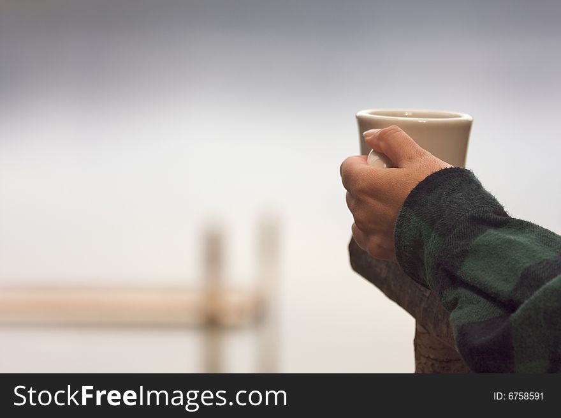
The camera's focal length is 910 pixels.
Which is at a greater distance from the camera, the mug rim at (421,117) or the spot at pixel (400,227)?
mug rim at (421,117)

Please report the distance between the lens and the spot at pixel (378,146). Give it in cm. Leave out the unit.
61

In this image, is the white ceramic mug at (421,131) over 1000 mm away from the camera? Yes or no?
No.

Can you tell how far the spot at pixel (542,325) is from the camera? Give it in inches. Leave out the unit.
20

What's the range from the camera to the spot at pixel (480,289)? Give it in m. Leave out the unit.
0.52

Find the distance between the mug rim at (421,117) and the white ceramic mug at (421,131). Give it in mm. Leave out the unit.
47

